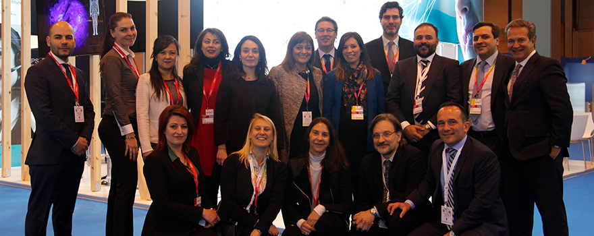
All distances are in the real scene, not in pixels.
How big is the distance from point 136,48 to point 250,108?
293cm

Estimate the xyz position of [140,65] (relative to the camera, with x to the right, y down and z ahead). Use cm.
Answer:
(-232, -78, 581)

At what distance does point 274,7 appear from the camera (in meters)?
5.97

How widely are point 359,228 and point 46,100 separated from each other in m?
2.27

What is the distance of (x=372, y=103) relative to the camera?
2.92 meters

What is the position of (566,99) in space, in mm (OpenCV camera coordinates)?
(1673, -115, 2430)

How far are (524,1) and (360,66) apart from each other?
540 cm

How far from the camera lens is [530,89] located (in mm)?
2514

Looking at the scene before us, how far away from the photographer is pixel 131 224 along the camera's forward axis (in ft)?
8.95

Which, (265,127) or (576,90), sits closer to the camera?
(265,127)

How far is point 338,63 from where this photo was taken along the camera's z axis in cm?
305

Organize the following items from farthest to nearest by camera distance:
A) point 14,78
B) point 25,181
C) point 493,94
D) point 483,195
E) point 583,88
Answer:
point 583,88, point 14,78, point 25,181, point 493,94, point 483,195

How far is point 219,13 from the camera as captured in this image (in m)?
5.80

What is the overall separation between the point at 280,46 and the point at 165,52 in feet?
11.2

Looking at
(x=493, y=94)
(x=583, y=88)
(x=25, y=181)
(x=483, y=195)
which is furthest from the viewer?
(x=583, y=88)

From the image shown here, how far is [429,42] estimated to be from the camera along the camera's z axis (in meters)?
2.87

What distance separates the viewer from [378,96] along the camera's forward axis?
9.74 ft

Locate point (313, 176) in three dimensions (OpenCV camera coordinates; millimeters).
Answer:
(115, 406, 2727)

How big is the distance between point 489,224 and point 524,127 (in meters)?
0.70

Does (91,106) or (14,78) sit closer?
(91,106)

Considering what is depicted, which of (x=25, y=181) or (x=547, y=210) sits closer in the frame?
(x=547, y=210)

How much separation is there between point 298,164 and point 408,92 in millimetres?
964

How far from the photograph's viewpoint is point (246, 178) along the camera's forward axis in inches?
102
